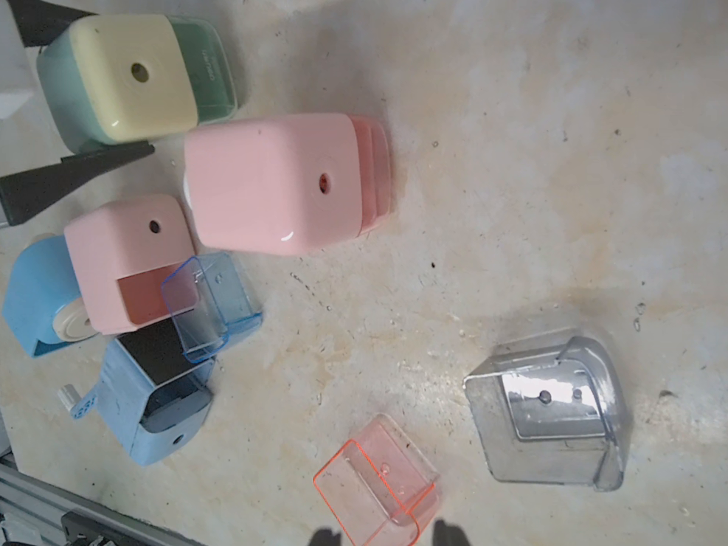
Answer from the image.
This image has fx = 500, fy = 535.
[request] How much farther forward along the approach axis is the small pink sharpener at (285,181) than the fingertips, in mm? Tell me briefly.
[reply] 124 mm or so.
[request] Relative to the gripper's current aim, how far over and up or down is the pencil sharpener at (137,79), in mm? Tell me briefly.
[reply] Shift it 123 mm to the left and 53 mm up.
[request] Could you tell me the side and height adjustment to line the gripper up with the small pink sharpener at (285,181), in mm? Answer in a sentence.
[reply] Move the gripper 43 mm to the left and 26 mm up.
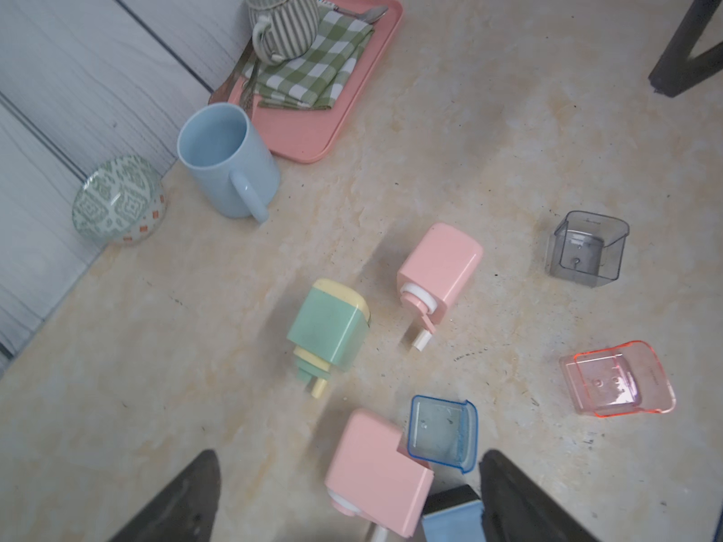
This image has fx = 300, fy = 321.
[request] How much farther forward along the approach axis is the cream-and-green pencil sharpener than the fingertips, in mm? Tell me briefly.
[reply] 153 mm or so.
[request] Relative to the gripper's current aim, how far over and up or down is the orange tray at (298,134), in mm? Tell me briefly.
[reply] Shift it 58 mm to the left and 75 mm up.
